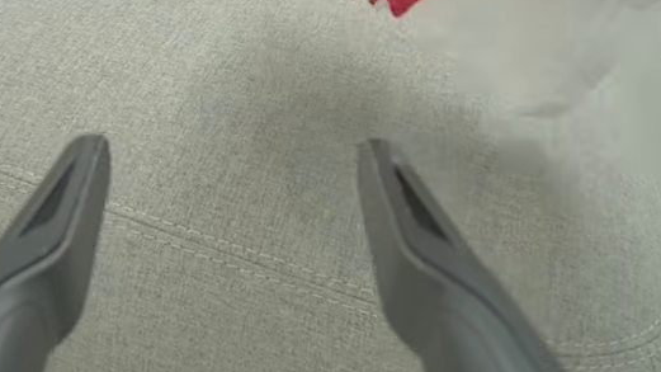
Estimate the camera's range to the point at <577, 340>. (Unit: inches) Number only.
10.8

Along the viewing direction, how far away is the seat at <164, 67>? (Unit: inches) Number only.
12.4

Has the point at <169, 106> got more than 8 inches of space between it and the camera?
yes

Is it the case that the point at <286, 84> is closer to the camera than the point at <528, 366>?
no

How far do you reckon the seat at <164, 67> is from the point at <85, 370>? (Unit: inches) Number only.
6.0

